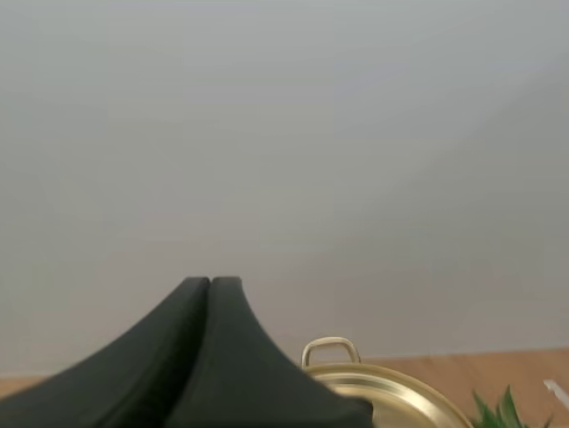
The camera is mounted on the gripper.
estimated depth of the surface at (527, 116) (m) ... 0.48
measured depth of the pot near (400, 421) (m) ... 0.38
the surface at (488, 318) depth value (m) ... 0.54
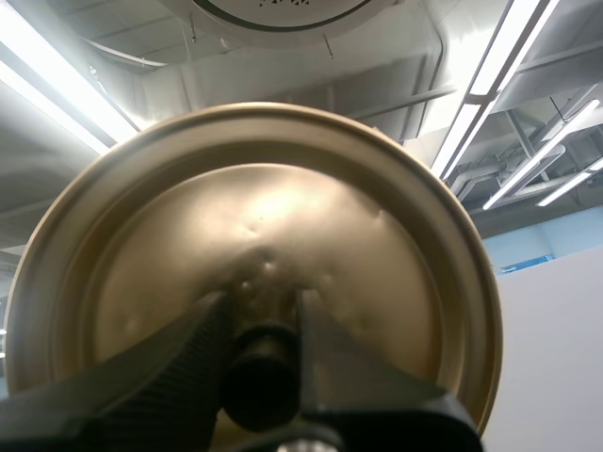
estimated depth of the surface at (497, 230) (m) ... 4.84
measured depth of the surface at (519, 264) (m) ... 4.57
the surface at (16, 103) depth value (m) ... 1.95
